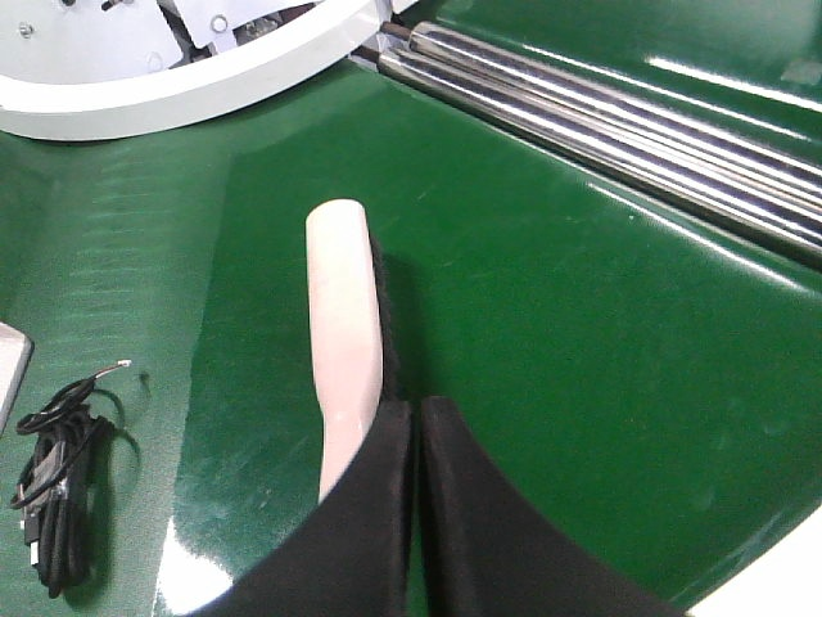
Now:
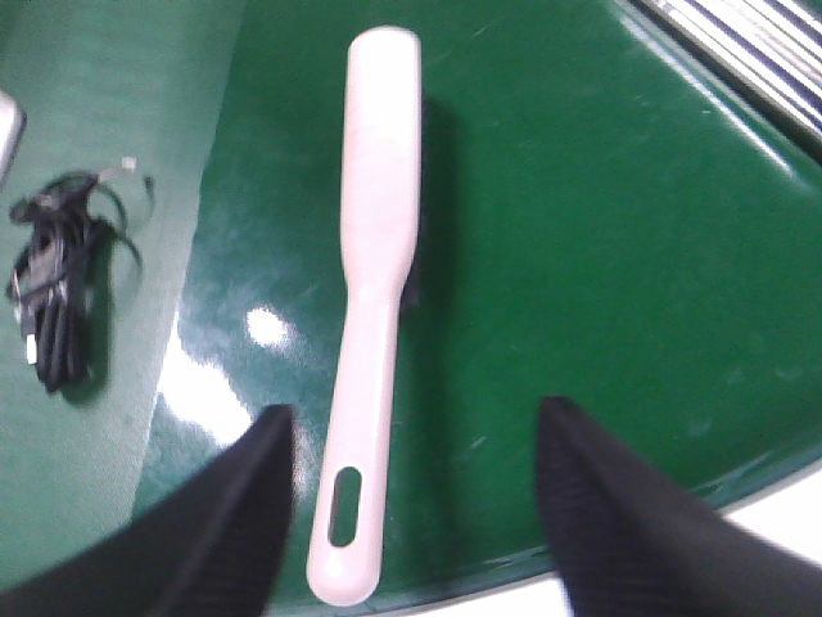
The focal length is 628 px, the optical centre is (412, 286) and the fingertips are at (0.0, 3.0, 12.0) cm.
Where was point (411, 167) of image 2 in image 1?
[370, 303]
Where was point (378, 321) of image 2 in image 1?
[354, 440]
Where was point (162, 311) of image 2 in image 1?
[161, 497]
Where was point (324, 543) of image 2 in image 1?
out of view
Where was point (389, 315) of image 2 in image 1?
[364, 434]
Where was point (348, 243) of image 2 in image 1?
[321, 379]
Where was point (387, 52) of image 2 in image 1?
[336, 216]
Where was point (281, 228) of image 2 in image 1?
[267, 392]
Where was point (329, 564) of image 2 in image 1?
out of view
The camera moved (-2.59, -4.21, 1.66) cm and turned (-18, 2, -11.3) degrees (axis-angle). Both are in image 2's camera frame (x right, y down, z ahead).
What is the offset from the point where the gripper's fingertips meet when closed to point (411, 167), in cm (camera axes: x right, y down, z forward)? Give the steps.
Same point in image 1: (370, 303)
Lens distortion: small
Corrected for the turn = (370, 303) rotated by (18, -2, 11.3) degrees = (363, 90)
Disparity in y = 90 - 167 = -77 px
Pixels from centre = 90 - 286 = -196 px
Depth = (focal length * move down - pixels from centre * move ahead) / disparity = (628 * (-4.21) - (-196) * 1.66) / (-77) = (-2643.88 - (-325.36)) / (-77) = -2318.52 / (-77) = 30.1 cm
Right of the camera = (x - centre x) * depth / focal length = (411 - 412) * 30.1 / 628 = 0.0 cm
Down from the camera = (y - centre y) * depth / focal length = (167 - 286) * 30.1 / 628 = -5.7 cm
Offset = (right, down, depth) - fingertips = (0.0, -5.7, 30.1) - (0.0, 3.0, 12.0) = (0.0, -8.7, 18.1) cm
Between the fingers? no
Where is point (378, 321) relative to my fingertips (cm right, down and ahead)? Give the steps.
Same point in image 1: (354, 440)
Lens distortion: small
Corrected for the turn = (354, 440) rotated by (18, -2, 11.3) degrees = (324, 225)
Disparity in y = 225 - 321 = -96 px
Pixels from centre = 225 - 286 = -61 px
Depth = (focal length * move down - pixels from centre * move ahead) / disparity = (628 * (-4.21) - (-61) * 1.66) / (-96) = (-2643.88 - (-101.26)) / (-96) = -2542.62 / (-96) = 26.5 cm
Right of the camera = (x - centre x) * depth / focal length = (378 - 412) * 26.5 / 628 = -1.4 cm
Down from the camera = (y - centre y) * depth / focal length = (321 - 286) * 26.5 / 628 = 1.5 cm
Offset = (right, down, depth) - fingertips = (-1.4, 1.5, 26.5) - (0.0, 3.0, 12.0) = (-1.4, -1.5, 14.5) cm
Between the fingers? no
